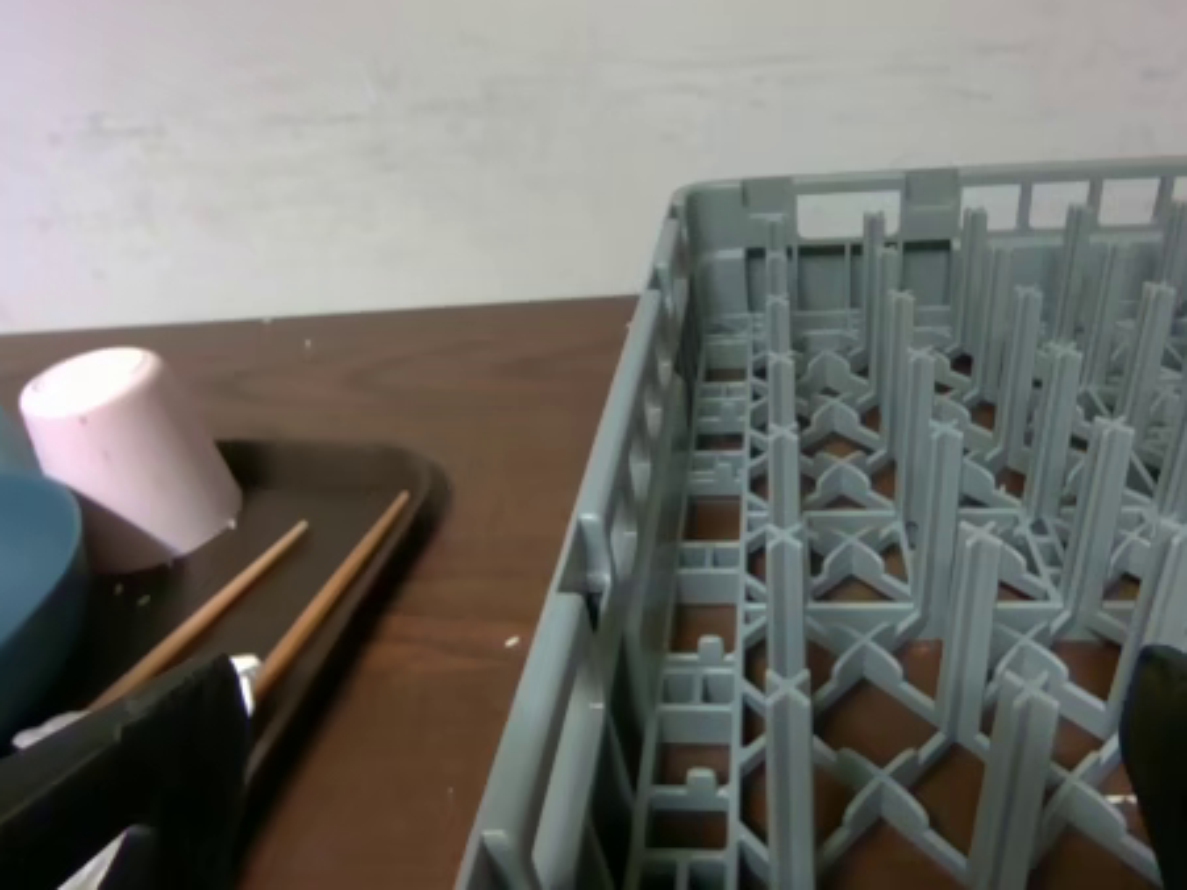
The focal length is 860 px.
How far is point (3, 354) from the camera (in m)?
0.618
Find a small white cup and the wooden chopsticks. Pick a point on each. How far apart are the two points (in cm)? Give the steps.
Small white cup: pixel (119, 443), depth: about 35.4 cm
Wooden chopsticks: pixel (330, 588), depth: about 35.3 cm
Offset in the image plane: about 10.7 cm
Depth offset = 35.4 - 35.3 = 0.1 cm
Straight-line distance = sqrt(offset in the image plane^2 + depth offset^2) = sqrt(10.7^2 + 0.1^2) = 10.7 cm
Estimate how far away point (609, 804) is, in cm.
23.0
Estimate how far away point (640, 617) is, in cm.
27.8
